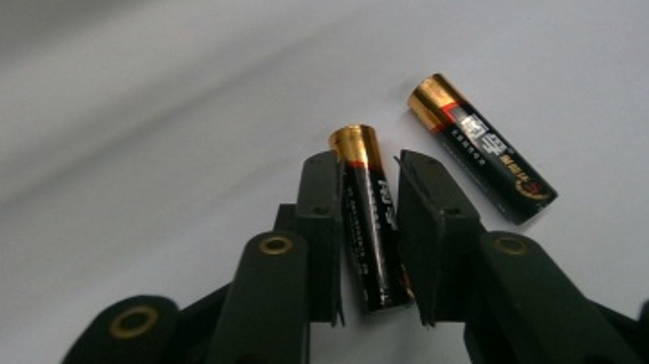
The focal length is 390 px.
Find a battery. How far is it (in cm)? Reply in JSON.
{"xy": [509, 181], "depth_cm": 11.2}
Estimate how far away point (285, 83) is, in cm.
13.1
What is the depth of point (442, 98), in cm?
12.1
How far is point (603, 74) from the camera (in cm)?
13.7
